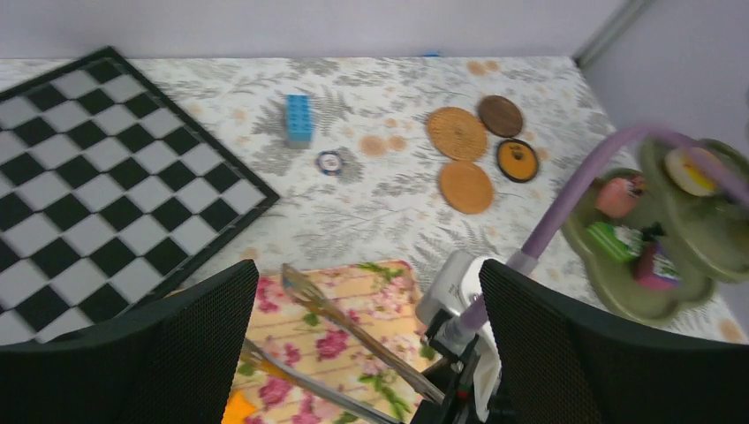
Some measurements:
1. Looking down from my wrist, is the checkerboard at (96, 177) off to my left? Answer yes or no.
Yes.
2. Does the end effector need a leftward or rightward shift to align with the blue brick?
Left.
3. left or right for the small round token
Left.
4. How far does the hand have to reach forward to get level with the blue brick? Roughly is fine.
Approximately 34 cm.
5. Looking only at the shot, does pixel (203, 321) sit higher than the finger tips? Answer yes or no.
No.
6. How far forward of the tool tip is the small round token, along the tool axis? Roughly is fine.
Approximately 32 cm.
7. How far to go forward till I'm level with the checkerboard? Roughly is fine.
Approximately 22 cm.
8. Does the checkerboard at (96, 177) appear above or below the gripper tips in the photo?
Above.
